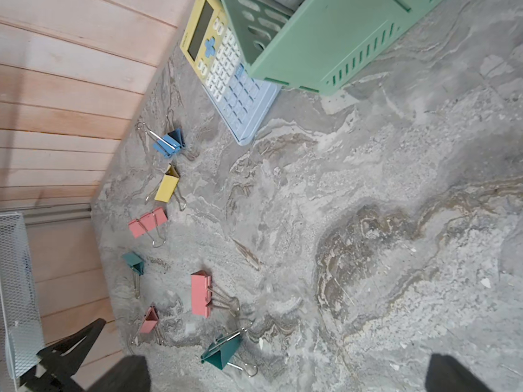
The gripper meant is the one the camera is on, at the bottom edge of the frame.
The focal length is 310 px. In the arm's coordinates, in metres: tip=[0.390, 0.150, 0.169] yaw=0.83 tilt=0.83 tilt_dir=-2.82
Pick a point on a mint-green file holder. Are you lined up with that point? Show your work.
Mint-green file holder: pixel (344, 30)
Spot straight below the gripper: (454, 260)
Error right in the image ~ -0.053 m
Error up in the image ~ 0.135 m
Image right, in the arm's axes = (cos(yaw), sin(yaw)) = (cos(0.83), sin(0.83)) = (0.675, 0.738)
Image up, in the arm's axes = (-sin(yaw), cos(yaw)) = (-0.738, 0.675)
Move = error right * image right + error up * image up = -0.053 * (0.675, 0.738) + 0.135 * (-0.738, 0.675) = (-0.135, 0.052) m
New position = tip + move = (0.390, 0.150) + (-0.135, 0.052) = (0.255, 0.202) m
Distance to move = sqrt((-0.135)**2 + 0.052**2) = 0.145 m
Lined up (within 0.02 m)? 0.145 >= 0.02, so no
